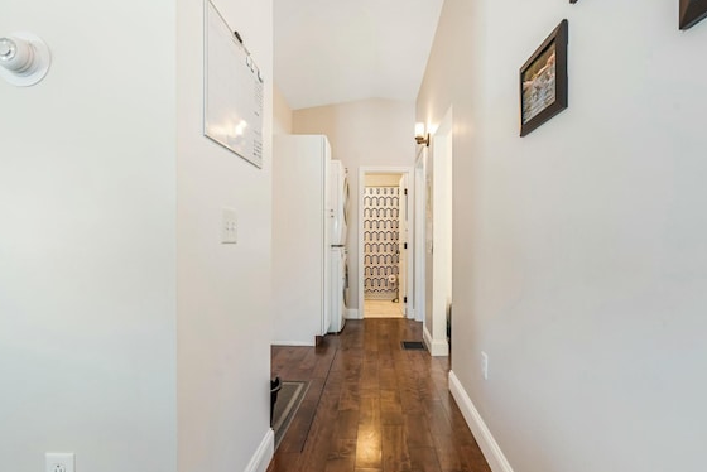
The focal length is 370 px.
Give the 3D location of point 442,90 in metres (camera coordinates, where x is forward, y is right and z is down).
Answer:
(2.98, 0.72, -1.17)

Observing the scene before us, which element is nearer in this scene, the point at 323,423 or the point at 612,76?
the point at 612,76

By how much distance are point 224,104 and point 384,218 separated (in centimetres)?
550

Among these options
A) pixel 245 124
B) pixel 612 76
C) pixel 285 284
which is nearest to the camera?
pixel 612 76

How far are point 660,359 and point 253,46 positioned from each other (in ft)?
5.34

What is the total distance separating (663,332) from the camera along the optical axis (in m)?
0.67

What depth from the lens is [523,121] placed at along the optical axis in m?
1.35

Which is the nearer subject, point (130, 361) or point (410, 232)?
point (130, 361)

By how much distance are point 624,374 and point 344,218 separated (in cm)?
376

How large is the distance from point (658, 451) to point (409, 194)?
4.26m

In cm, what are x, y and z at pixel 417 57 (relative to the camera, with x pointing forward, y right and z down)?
(383, 66, -184)

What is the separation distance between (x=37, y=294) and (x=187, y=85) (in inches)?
26.2

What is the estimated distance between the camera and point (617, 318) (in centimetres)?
80

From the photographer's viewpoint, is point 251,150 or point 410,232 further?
point 410,232

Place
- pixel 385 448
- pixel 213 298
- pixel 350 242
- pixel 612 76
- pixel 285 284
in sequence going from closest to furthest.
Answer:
pixel 612 76, pixel 213 298, pixel 385 448, pixel 285 284, pixel 350 242

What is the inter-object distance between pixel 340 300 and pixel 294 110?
105 inches

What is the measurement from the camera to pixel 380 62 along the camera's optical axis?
3996mm

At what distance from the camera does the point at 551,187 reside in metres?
1.14

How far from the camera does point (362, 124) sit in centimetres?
495

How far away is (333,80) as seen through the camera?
4.35 m

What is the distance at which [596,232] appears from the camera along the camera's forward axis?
35.1 inches

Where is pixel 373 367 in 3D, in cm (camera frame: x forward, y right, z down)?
(291, 16, 105)

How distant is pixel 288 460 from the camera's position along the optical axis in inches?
65.8
